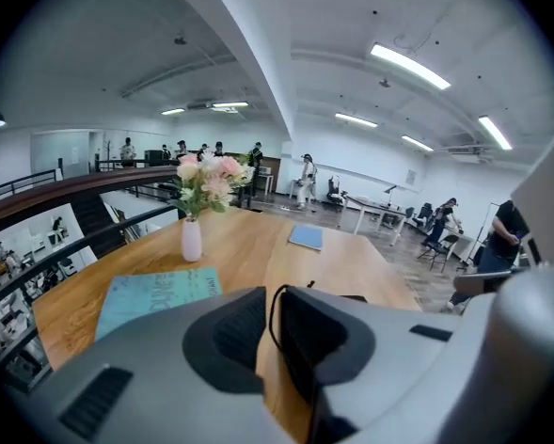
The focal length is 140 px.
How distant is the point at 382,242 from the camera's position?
2.620 m

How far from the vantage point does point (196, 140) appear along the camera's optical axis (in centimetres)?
460.3

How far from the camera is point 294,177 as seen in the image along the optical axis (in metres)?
4.805

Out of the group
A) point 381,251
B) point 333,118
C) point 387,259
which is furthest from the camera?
point 333,118

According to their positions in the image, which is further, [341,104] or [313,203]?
[313,203]

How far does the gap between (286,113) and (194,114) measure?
13.880ft

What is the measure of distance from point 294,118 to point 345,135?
5.897 ft

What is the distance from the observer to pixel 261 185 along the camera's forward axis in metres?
4.947

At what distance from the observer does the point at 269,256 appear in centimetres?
47.4

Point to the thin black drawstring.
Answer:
(271, 314)

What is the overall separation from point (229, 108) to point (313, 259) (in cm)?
488.5

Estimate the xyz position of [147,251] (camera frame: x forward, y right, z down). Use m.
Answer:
(0.342, -0.400, 0.093)

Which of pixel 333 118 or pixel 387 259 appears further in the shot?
pixel 333 118

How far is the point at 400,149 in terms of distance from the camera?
12.303 ft

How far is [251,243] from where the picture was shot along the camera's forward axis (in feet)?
1.737

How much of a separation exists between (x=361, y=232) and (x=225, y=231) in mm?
3205

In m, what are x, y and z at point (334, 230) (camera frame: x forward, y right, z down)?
(0.805, 0.340, 0.054)

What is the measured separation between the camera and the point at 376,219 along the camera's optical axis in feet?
13.679
